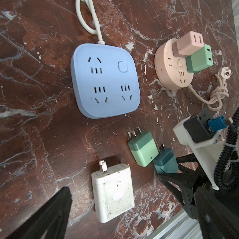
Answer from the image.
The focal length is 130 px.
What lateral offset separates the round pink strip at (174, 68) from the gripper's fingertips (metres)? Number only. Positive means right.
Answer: 0.086
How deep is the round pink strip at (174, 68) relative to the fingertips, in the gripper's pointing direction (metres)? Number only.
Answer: 0.234
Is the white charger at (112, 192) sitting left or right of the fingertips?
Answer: left
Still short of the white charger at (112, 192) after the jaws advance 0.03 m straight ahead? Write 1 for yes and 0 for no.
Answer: 1
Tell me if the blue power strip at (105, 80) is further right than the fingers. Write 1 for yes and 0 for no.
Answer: 0
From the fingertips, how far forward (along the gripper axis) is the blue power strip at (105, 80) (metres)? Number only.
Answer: 0.135
